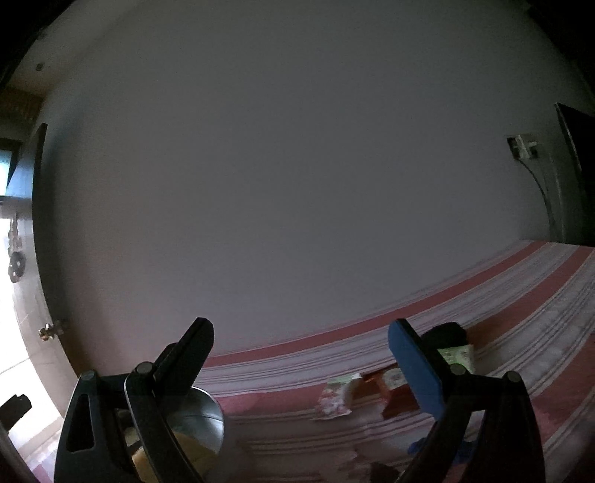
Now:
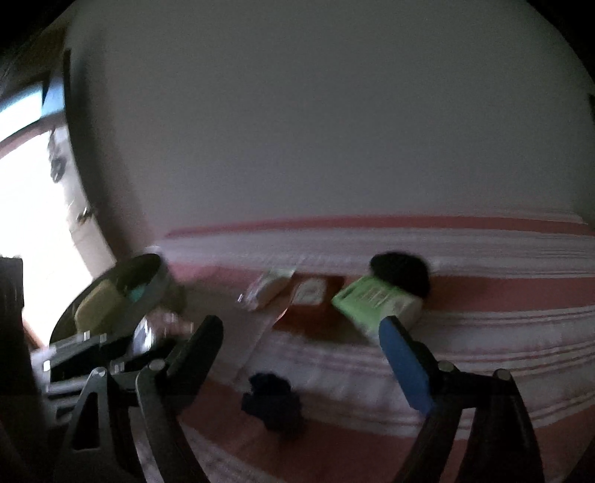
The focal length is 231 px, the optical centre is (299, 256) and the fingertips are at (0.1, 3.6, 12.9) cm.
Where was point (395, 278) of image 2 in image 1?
[449, 342]
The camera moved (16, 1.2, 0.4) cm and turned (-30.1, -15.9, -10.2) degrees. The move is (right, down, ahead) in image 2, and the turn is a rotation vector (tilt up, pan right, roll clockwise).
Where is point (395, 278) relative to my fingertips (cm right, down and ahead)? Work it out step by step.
Same point in image 1: (449, 342)
Lens distortion: too large to triangulate
Depth ≈ 19.3 cm
Right of the camera ≈ 8.5 cm
Down from the camera ≈ 2.0 cm
Offset = (right, down, depth) - fingertips = (8.5, 2.0, 19.3) - (0.1, 3.6, 12.9) = (8.4, -1.6, 6.4) cm
Would closing now pinch that exact spot? no
